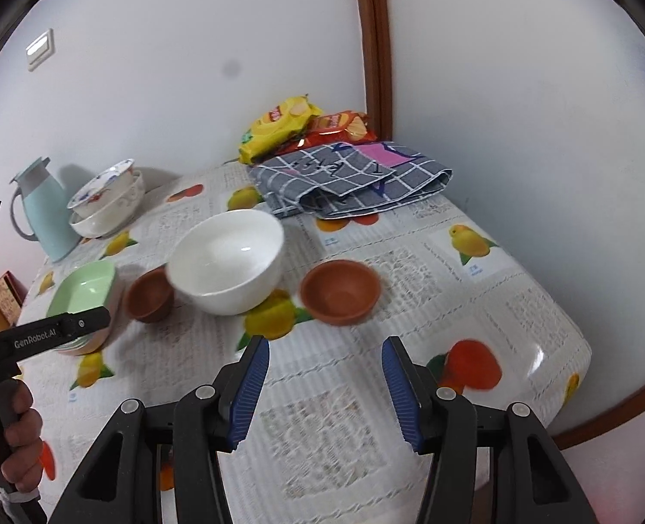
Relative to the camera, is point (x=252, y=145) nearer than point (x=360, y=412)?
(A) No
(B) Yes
A
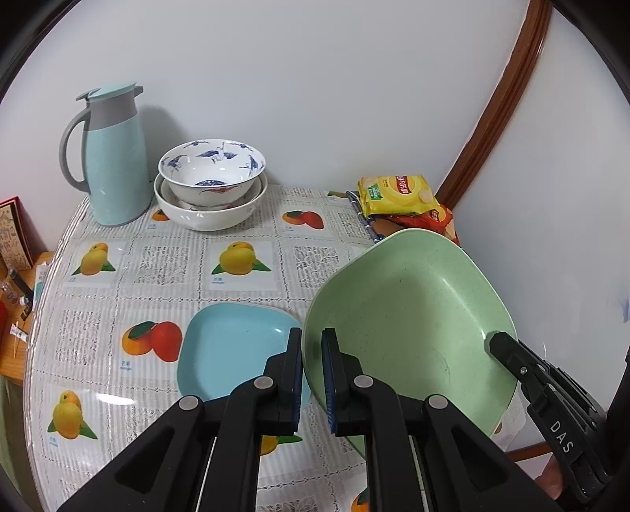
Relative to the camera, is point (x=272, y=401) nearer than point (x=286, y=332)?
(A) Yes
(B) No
A
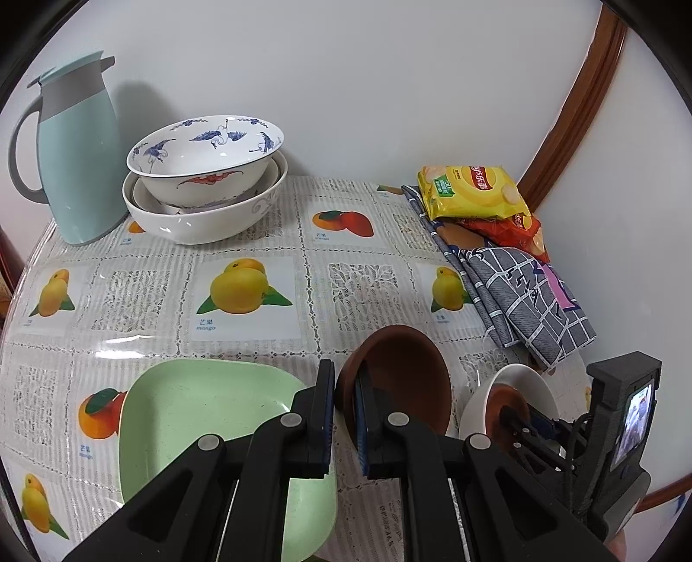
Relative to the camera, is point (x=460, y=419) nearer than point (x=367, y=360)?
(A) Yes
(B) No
B
